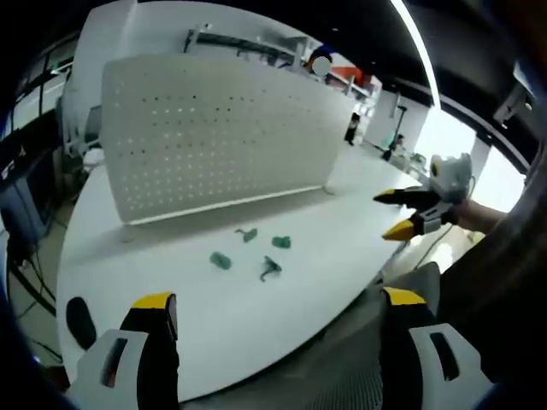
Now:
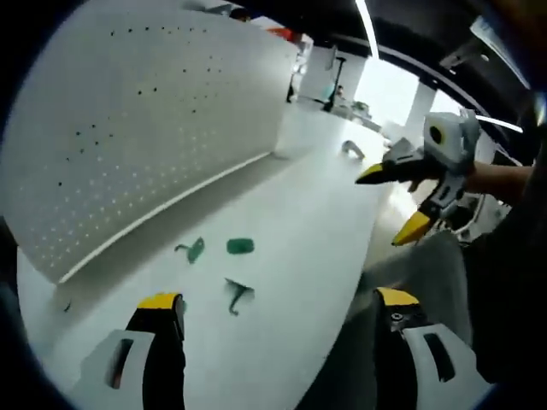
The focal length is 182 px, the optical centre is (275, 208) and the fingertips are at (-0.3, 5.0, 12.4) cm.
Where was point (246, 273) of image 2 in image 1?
[280, 259]
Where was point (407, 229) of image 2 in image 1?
[395, 228]
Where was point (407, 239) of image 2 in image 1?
[392, 236]
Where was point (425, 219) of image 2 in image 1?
[410, 224]
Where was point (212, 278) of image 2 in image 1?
[256, 255]
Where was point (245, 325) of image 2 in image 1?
[268, 290]
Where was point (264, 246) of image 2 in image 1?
[299, 247]
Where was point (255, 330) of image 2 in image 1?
[273, 295]
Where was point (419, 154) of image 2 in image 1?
[425, 186]
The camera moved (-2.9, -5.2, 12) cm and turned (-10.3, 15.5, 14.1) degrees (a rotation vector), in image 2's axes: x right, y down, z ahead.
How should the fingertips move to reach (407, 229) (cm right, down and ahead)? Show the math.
In image 1: (395, 228)
Lens distortion: large, but it has little effect on this depth
With the camera's turn undone = (395, 228) rotated by (10.3, -15.5, -14.1) degrees = (332, 174)
Disparity in x = 332 - 407 = -75 px
Pixels from centre = 332 - 275 = 57 px
Depth = (focal length × move right - pixels from centre × move ahead) / disparity = (182 × (-2.9) - 57 × 12) / (-75) = (-527.8 - 684) / (-75) = -1211.8 / (-75) = 16.2 cm
Right of the camera ≈ 14.6 cm
Down from the camera ≈ 2.3 cm
From the fingertips = (right, down, depth) - fingertips = (14.6, 2.3, 16.2) - (-0.3, 5.0, 12.4) = (14.9, -2.7, 3.8) cm
Is that point where the fingertips would close? no
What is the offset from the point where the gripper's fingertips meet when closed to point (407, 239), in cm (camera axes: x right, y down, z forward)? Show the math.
In image 1: (392, 236)
Lens distortion: large, but it has little effect on this depth
With the camera's turn undone = (392, 236) rotated by (10.3, -15.5, -14.1) degrees = (331, 182)
Disparity in x = 331 - 407 = -76 px
Pixels from centre = 331 - 275 = 56 px
Depth = (focal length × move right - pixels from centre × move ahead) / disparity = (182 × (-2.9) - 56 × 12) / (-76) = (-527.8 - 672) / (-76) = -1199.8 / (-76) = 15.8 cm
Right of the camera ≈ 14.3 cm
Down from the camera ≈ 3.3 cm
From the fingertips = (right, down, depth) - fingertips = (14.3, 3.3, 15.8) - (-0.3, 5.0, 12.4) = (14.6, -1.7, 3.4) cm
Is that point where the fingertips would close? no
